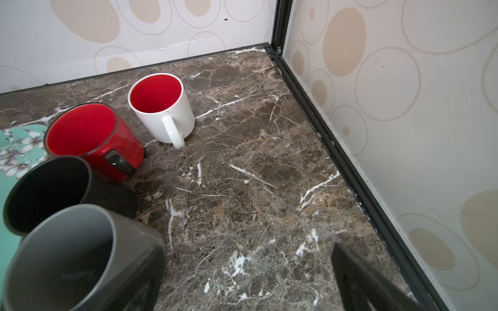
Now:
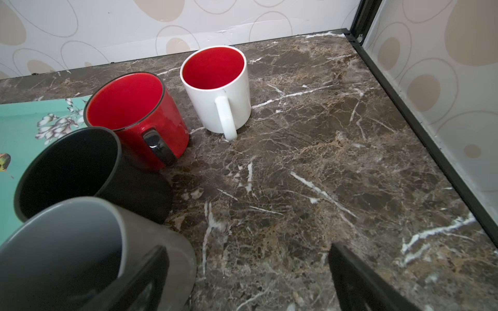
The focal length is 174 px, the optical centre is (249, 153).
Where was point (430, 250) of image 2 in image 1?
[315, 197]
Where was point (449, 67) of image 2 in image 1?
[328, 76]
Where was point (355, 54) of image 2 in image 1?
[272, 67]
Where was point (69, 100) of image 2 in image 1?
[8, 131]
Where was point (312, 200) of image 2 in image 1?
[245, 182]
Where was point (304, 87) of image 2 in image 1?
[236, 97]
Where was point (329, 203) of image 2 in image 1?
[257, 181]
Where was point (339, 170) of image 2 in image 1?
[262, 157]
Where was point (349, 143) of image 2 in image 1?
[269, 137]
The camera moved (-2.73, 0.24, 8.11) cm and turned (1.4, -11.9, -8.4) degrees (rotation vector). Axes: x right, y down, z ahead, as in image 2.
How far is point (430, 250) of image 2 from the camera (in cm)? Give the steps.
Same point in image 1: (315, 197)
Lens distortion: small, but non-square pixels can throw off triangulation
Depth by eye ≈ 17.2 cm
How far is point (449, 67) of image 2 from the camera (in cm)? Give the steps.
Same point in image 1: (328, 76)
Lens distortion: small
Corrected for the turn = (328, 76) rotated by (-1.4, 11.9, 8.4) degrees = (388, 88)
Parallax in x = 388 − 449 = -61 px
Pixels from centre = 388 − 249 = 139 px
Depth = (focal length × move right − pixels from centre × move ahead) ÷ parallax = (174 × (-2.73) − 139 × 8.11) ÷ (-61) = (-475.02 − 1127.29) ÷ (-61) = -1602.31 ÷ (-61) = 26.3 cm
